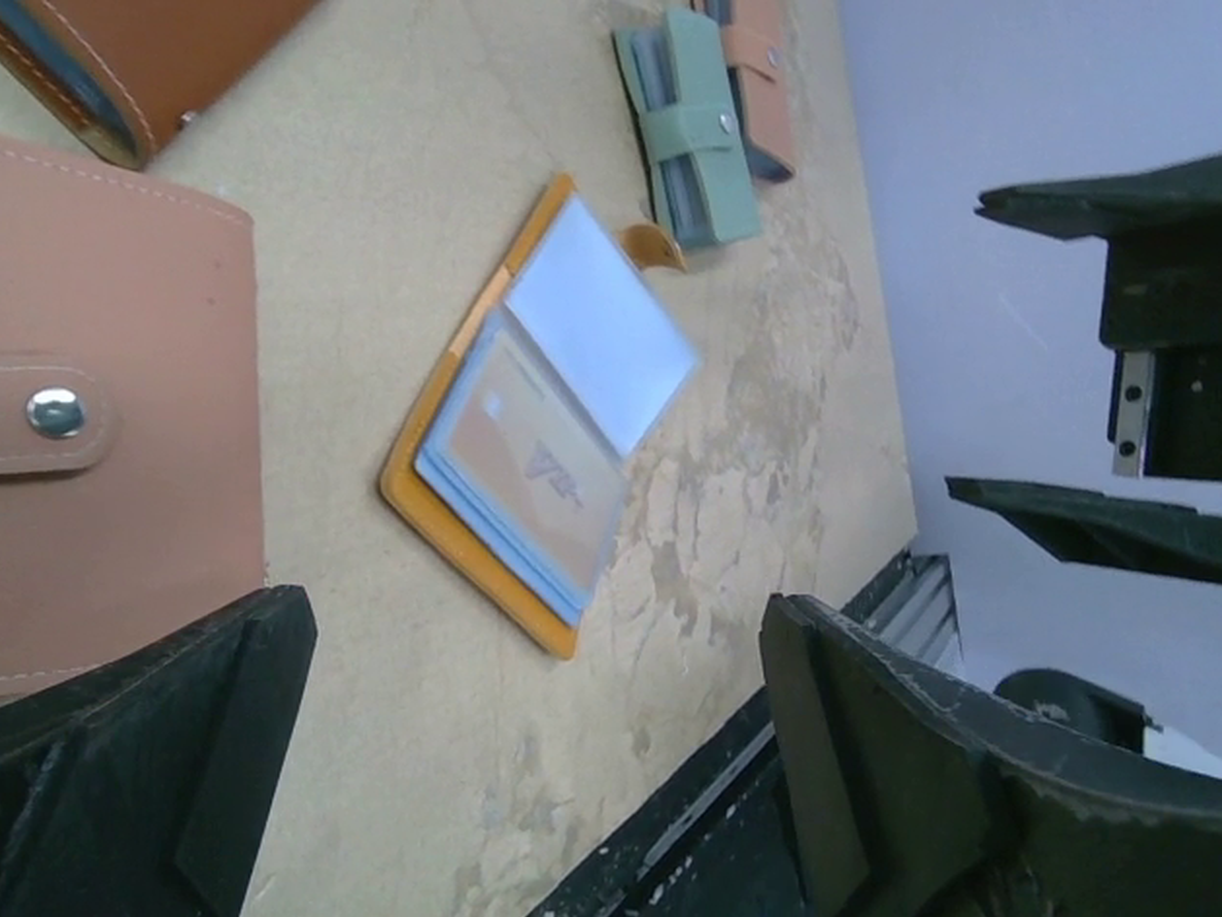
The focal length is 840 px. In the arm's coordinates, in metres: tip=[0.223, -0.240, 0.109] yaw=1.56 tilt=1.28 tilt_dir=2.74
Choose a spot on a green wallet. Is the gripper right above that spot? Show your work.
Green wallet: at (671, 59)
Spot straight below the gripper: (228, 625)
Offset right in the image ≈ 0.162 m
Offset up in the image ≈ 0.257 m
Image right, in the arm's axes = (cos(yaw), sin(yaw)) = (cos(1.56), sin(1.56)) = (0.011, 1.000)
Image up, in the arm's axes = (-sin(yaw), cos(yaw)) = (-1.000, 0.011)
Move = offset right * image right + offset up * image up = 0.162 * (0.011, 1.000) + 0.257 * (-1.000, 0.011) = (-0.255, 0.165) m
New position = tip + move = (0.223, -0.240) + (-0.255, 0.165) = (-0.032, -0.075) m
Distance to move = sqrt((-0.255)^2 + 0.165^2) = 0.304 m
Lined up (within 0.02 m)? 0.304 >= 0.02, so no
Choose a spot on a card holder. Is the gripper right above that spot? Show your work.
Card holder: at (750, 78)
Spot straight below the gripper: (228, 625)
Offset right in the image ≈ 0.237 m
Offset up in the image ≈ 0.293 m
Image right, in the arm's axes = (cos(yaw), sin(yaw)) = (cos(1.56), sin(1.56)) = (0.011, 1.000)
Image up, in the arm's axes = (-sin(yaw), cos(yaw)) = (-1.000, 0.011)
Move = offset right * image right + offset up * image up = 0.237 * (0.011, 1.000) + 0.293 * (-1.000, 0.011) = (-0.290, 0.240) m
New position = tip + move = (0.223, -0.240) + (-0.290, 0.240) = (-0.067, 0.000) m
Distance to move = sqrt((-0.290)^2 + 0.240^2) = 0.376 m
Lined up (within 0.02 m)? 0.376 >= 0.02, so no
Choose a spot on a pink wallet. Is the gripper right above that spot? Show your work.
Pink wallet: at (41, 438)
Spot straight below the gripper: (228, 625)
Offset right in the image ≈ -0.057 m
Offset up in the image ≈ 0.030 m
Image right, in the arm's axes = (cos(yaw), sin(yaw)) = (cos(1.56), sin(1.56)) = (0.011, 1.000)
Image up, in the arm's axes = (-sin(yaw), cos(yaw)) = (-1.000, 0.011)
Move = offset right * image right + offset up * image up = -0.057 * (0.011, 1.000) + 0.030 * (-1.000, 0.011) = (-0.031, -0.057) m
New position = tip + move = (0.223, -0.240) + (-0.031, -0.057) = (0.192, -0.297) m
Distance to move = sqrt((-0.031)^2 + (-0.057)^2) = 0.065 m
Lined up (within 0.02 m)? 0.065 >= 0.02, so no
